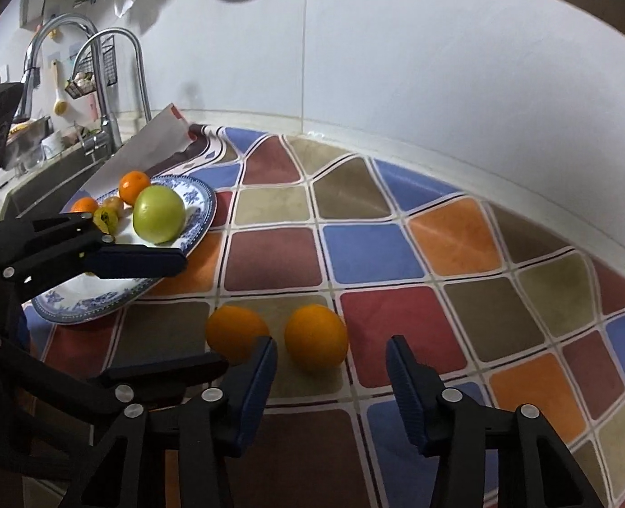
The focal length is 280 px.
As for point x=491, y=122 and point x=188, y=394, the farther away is point x=491, y=122.
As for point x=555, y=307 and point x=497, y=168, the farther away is point x=497, y=168.
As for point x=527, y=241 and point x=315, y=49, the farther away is point x=315, y=49.
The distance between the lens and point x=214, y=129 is 34.5 cm.
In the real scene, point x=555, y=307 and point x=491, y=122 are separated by 16.4 cm, point to point.
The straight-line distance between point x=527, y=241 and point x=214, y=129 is 39.1 cm.
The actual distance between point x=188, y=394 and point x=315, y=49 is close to 31.5 cm.
